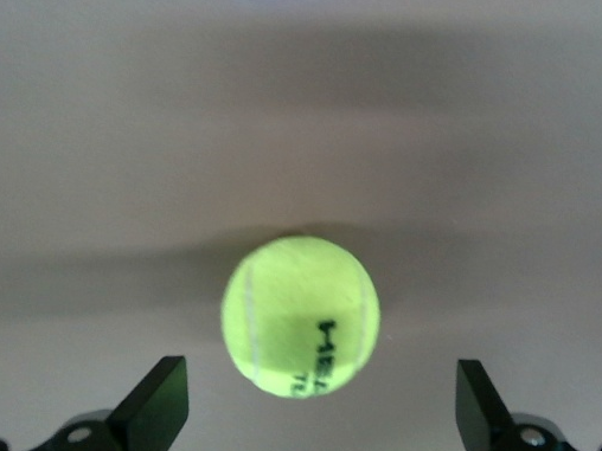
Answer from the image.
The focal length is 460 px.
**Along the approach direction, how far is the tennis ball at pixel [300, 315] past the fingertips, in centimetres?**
0.8 centimetres in the pointing direction.

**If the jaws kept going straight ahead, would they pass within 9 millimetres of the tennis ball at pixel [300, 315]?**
no

